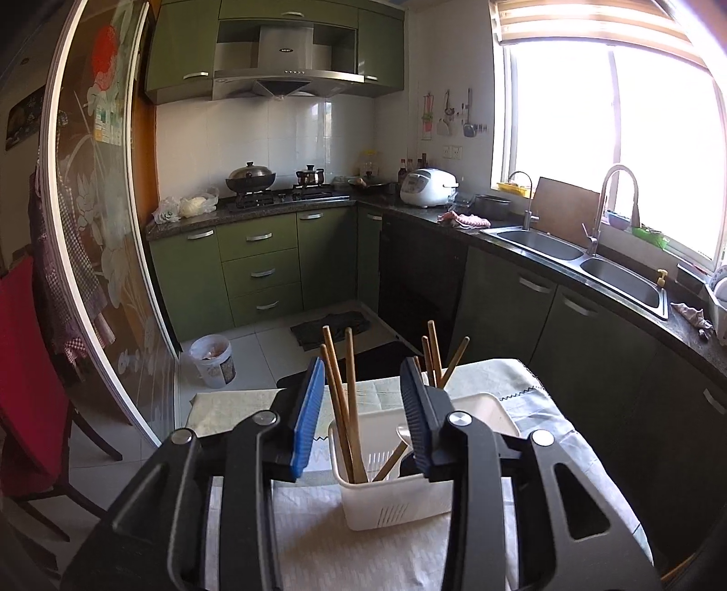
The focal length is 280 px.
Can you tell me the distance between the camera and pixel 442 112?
1.526 metres

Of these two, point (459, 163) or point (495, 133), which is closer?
point (495, 133)

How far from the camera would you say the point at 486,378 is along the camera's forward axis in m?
0.448

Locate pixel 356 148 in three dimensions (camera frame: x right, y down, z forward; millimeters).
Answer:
(-37, -1237, 2095)

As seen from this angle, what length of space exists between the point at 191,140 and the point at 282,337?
5.028 feet

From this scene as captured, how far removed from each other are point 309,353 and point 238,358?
435 millimetres

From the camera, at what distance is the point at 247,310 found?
165.6cm

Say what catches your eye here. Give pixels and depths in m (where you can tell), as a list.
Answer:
- red chair (27, 364)
- glass sliding door (105, 227)
- white utensil holder (395, 496): 0.169 m
- sink (591, 268)

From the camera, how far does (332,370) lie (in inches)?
7.13

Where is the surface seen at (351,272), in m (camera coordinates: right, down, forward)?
(-0.072, -0.172, 1.934)

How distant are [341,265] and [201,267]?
90.6 cm

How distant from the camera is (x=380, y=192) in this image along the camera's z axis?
1817 millimetres

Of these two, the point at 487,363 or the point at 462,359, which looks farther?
the point at 462,359

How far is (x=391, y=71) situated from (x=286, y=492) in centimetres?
228.2

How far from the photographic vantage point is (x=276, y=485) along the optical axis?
27.8 cm

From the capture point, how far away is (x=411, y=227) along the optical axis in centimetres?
130.3

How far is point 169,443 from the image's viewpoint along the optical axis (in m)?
0.061

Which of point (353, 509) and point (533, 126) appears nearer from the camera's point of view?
point (353, 509)
